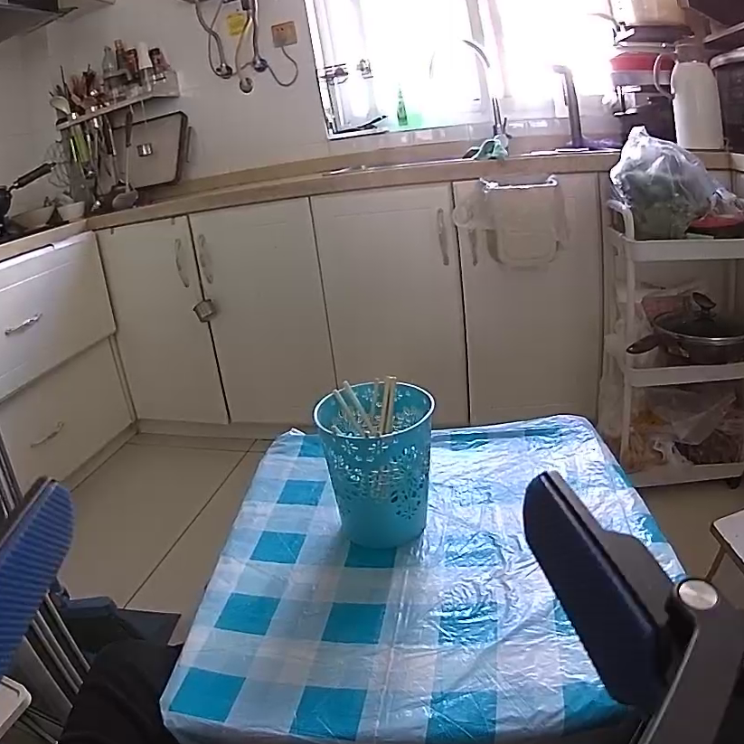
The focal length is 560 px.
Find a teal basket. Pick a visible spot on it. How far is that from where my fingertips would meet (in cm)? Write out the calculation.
Where the fingertips would meet: at (303, 480), depth ≈ 12.9 cm
Teal basket: at (377, 474), depth ≈ 54.5 cm
Forward = object depth − fingertip depth = 54.5 − 12.9 = 41.6 cm
Right of the fingertips ≈ 7.8 cm
Down from the fingertips ≈ 11.2 cm
Total distance = √(forward² + right² + down²) = √(41.6² + 7.8² + 11.2²) = 43.8 cm
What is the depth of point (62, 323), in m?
1.507
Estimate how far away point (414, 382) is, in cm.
149.2
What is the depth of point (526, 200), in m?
1.106
